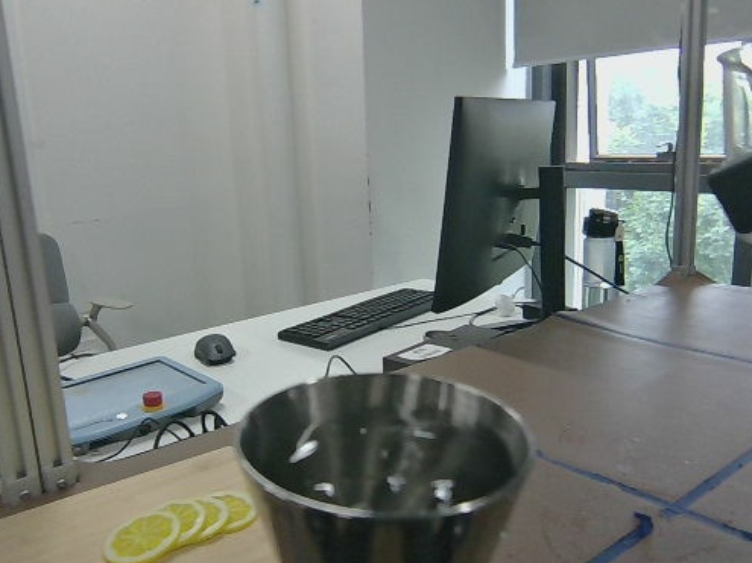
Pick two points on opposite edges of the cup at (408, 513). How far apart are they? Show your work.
Physical size ≈ 6.4 cm
Edge pixels: (265, 513), (508, 513)
Size in pixels = 508 − 265 = 243 px
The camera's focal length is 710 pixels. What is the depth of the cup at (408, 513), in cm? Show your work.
Depth = focal length × physical size / size in pixels = 710 × 6.4 / 243 = 18.7 cm
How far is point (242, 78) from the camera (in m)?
2.806
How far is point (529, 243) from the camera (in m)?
1.281
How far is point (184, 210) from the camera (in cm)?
282.3
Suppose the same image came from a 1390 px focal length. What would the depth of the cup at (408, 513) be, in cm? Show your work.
Depth = focal length × physical size / size in pixels = 1390 × 6.4 / 243 = 36.6 cm
